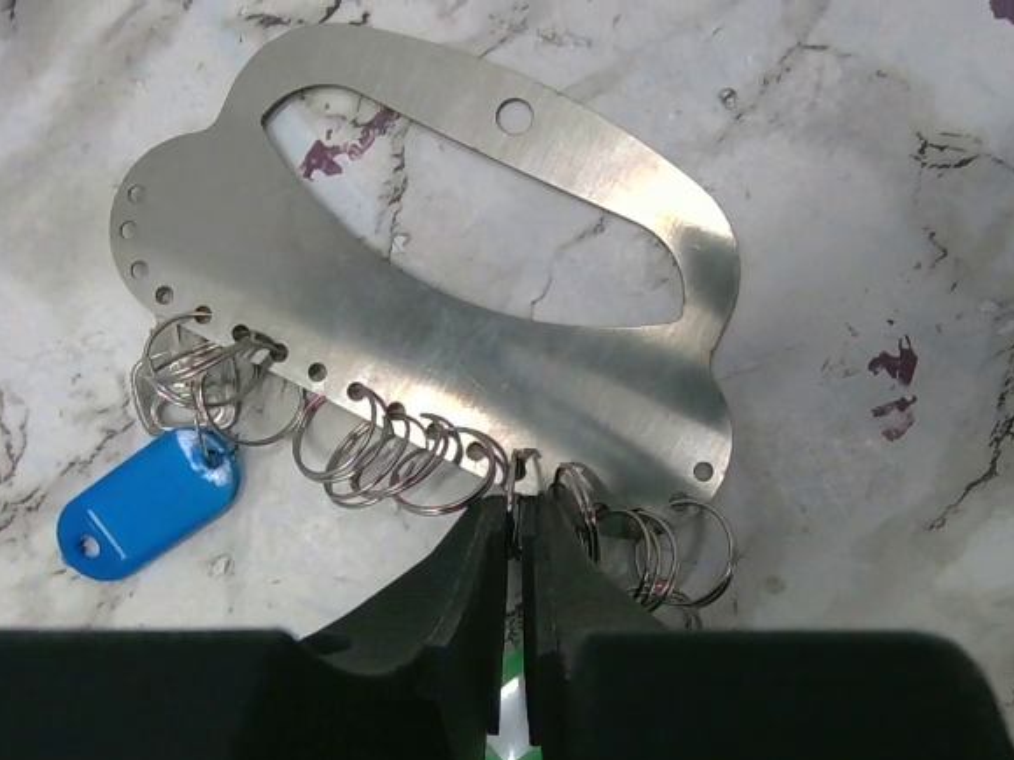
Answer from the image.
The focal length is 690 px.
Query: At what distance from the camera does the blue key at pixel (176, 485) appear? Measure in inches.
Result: ~6.1 inches
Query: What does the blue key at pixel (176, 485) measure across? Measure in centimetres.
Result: ~2.2 centimetres
